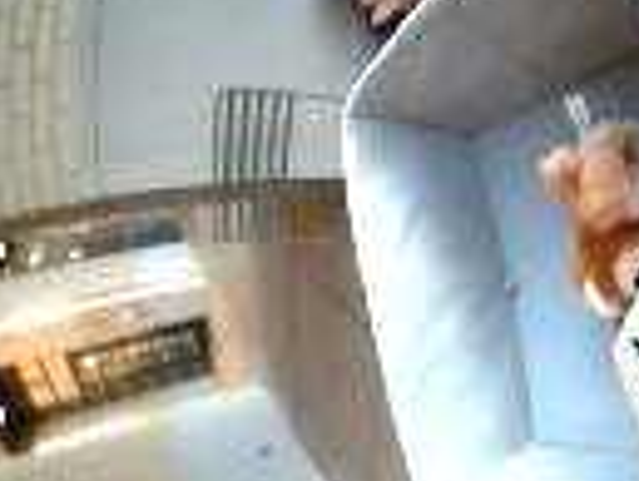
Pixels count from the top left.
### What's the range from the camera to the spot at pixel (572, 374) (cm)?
~26.0cm.

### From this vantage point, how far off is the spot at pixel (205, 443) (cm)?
~354.4cm.

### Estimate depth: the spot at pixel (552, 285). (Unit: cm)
~28.0cm.

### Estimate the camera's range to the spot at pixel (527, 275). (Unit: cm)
~30.4cm.

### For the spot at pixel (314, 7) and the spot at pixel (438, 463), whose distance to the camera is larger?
The spot at pixel (314, 7).

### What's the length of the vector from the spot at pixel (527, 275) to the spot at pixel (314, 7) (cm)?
~129.1cm.

